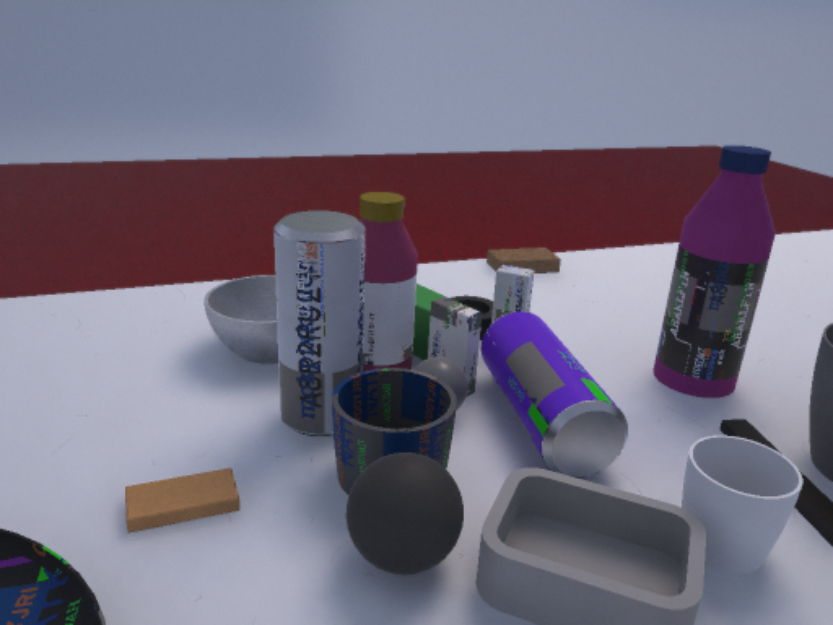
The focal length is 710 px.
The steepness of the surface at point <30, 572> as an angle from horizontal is 30 degrees.
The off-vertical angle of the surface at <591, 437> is 0 degrees.
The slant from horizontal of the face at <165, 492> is 0 degrees.
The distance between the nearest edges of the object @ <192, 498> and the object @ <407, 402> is 5.6 cm.
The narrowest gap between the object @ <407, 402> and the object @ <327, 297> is 1.4 cm.
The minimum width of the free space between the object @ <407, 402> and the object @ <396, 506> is 0.6 cm.
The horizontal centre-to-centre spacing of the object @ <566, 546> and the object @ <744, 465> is 8.4 cm.
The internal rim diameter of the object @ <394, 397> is 6.3 cm.
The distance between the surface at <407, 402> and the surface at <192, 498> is 13.3 cm.
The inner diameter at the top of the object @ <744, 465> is 4.9 cm.
